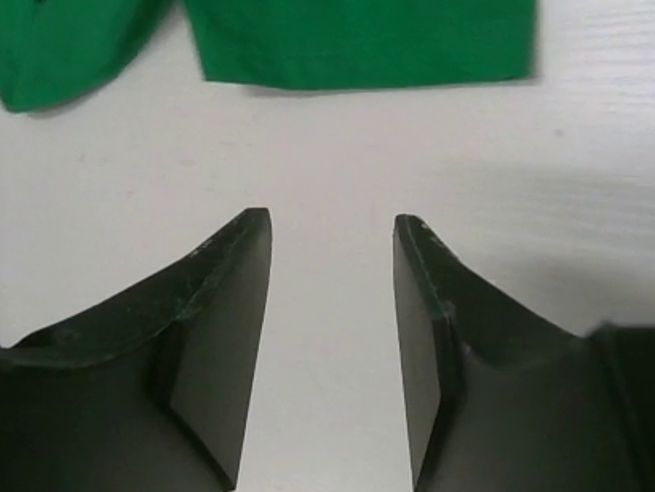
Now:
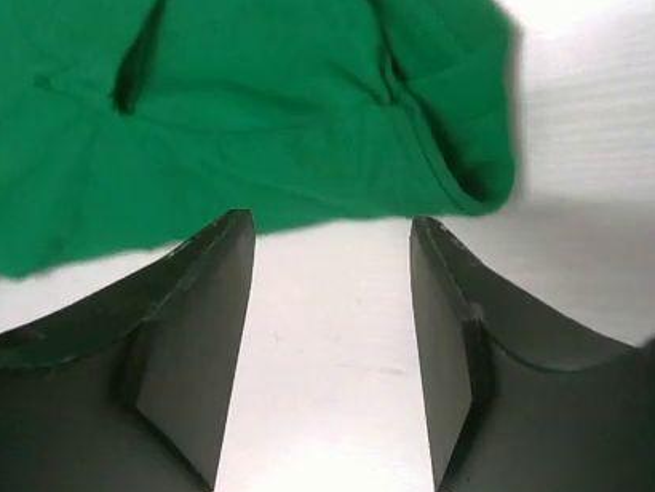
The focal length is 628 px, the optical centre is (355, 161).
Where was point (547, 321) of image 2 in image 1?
on the gripper
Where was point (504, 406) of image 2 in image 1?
on the gripper
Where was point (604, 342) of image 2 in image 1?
on the gripper
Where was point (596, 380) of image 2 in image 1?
on the gripper
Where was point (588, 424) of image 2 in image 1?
on the gripper
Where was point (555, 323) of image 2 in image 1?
on the gripper
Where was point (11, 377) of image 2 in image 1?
on the gripper
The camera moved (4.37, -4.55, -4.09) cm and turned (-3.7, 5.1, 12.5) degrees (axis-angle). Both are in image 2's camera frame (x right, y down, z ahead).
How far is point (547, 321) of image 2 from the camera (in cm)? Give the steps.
Match in image 1: it moves with the camera, so can't triangulate
Estimated depth: about 8.3 cm
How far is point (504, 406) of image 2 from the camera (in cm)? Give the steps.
Match in image 1: it moves with the camera, so can't triangulate
Estimated depth: about 6.6 cm
